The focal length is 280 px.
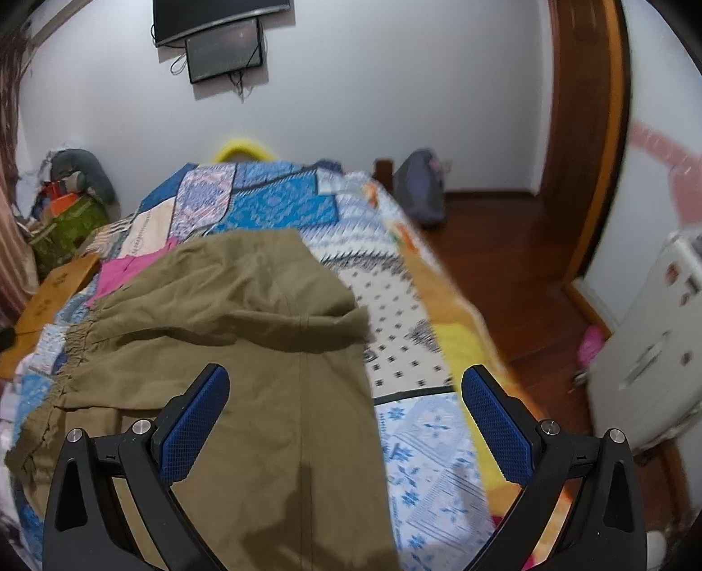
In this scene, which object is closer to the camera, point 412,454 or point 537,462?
point 537,462

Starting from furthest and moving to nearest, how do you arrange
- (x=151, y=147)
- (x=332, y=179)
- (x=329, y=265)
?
(x=151, y=147) > (x=332, y=179) > (x=329, y=265)

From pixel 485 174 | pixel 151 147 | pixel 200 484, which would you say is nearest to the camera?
pixel 200 484

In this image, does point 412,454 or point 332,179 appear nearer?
point 412,454

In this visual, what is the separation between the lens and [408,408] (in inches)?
8.71

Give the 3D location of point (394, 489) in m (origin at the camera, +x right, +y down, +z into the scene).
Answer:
(0.034, 0.154, 0.168)

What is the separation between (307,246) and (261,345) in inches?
8.19

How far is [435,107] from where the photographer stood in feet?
4.479

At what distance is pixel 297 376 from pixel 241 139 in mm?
1496

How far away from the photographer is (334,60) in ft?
3.657

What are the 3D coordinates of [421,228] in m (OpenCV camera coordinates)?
(0.388, -0.312, 1.470)

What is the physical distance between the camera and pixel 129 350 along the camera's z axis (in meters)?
0.208

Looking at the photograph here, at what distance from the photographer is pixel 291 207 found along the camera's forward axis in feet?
1.748

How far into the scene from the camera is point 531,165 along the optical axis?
170.2 cm

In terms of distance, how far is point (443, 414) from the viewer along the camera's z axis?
0.215 meters

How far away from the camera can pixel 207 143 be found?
1.262 m

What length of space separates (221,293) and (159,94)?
157.5cm

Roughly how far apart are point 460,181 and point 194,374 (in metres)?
1.932

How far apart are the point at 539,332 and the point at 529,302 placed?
16.9 centimetres

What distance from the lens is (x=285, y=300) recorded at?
0.272 metres

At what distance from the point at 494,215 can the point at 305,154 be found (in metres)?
1.237

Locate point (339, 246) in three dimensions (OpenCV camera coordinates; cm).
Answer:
(-1.8, -5.9, 41.4)

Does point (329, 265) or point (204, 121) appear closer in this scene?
point (329, 265)
